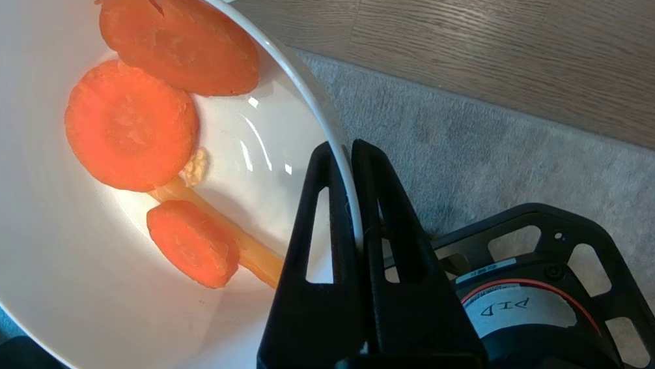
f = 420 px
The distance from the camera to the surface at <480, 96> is 72.0 centimetres.
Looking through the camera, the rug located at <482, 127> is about 72.9 centimetres away.
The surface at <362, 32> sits 73.8 centimetres from the camera.
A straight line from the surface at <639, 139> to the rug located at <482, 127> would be 24.0 centimetres long.
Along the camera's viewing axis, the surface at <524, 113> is 71.1 centimetres out.
